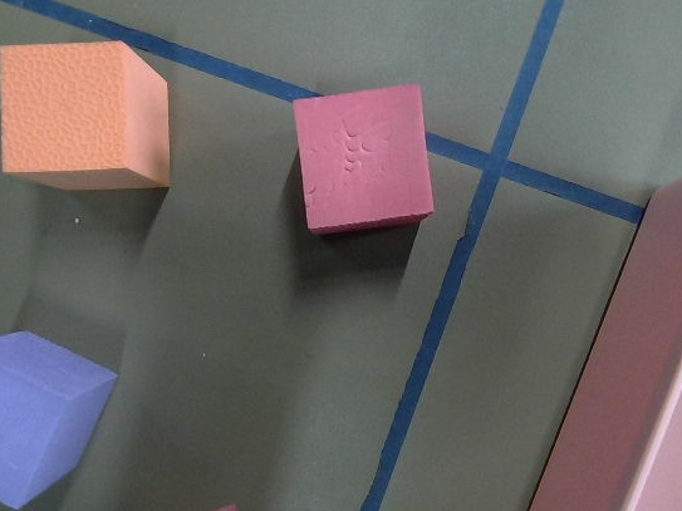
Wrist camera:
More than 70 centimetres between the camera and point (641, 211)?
No
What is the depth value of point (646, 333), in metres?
About 0.27 metres
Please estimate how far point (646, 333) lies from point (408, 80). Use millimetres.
About 181 millimetres
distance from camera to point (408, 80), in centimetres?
About 33 centimetres
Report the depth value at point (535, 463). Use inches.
About 13 inches
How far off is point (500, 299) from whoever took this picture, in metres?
About 0.33 metres
